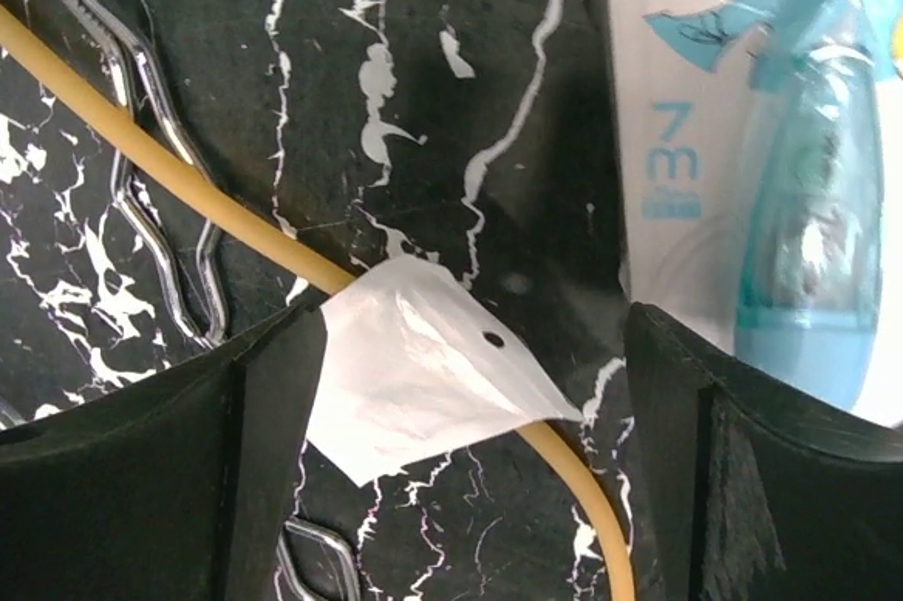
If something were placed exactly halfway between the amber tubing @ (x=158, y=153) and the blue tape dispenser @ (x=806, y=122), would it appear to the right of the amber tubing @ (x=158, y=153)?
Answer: Yes.
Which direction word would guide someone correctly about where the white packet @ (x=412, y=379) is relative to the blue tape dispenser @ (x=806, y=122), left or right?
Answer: Left.
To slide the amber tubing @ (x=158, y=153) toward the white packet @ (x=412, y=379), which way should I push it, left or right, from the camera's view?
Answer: Right.
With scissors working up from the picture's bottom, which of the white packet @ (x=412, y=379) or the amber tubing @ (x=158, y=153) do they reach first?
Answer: The white packet.
